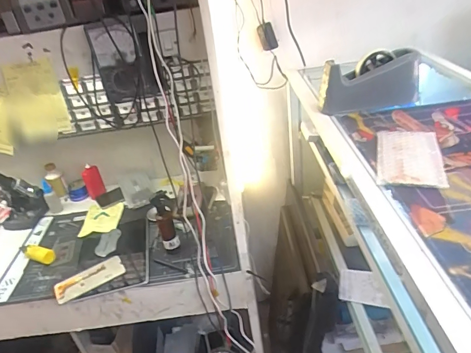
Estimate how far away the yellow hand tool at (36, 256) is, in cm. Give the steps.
Edge pixels: (20, 249), (55, 258)
True size across the line of sight ≈ 9.3 cm
Size in pixels = √((55 − 20)² + (258 − 249)²) = 36 px
Focal length ≈ 370 px
Depth = focal length × true size / size in pixels = 370 × 9.3 / 36 = 95.6 cm
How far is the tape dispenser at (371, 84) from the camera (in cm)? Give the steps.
Edge pixels: (319, 90), (419, 80)
True size across the line of sight ≈ 20.9 cm
Size in pixels = √((419 − 319)² + (90 − 80)²) = 100 px
Depth = focal length × true size / size in pixels = 370 × 20.9 / 100 = 77.3 cm
